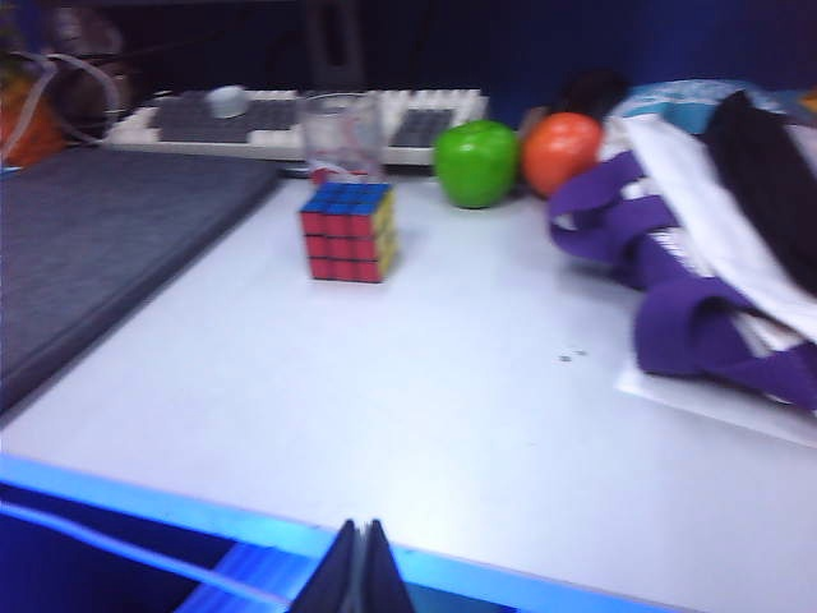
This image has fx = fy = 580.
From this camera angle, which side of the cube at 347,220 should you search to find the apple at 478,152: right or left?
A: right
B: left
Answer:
A
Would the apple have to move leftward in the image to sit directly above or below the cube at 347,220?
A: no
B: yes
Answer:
B
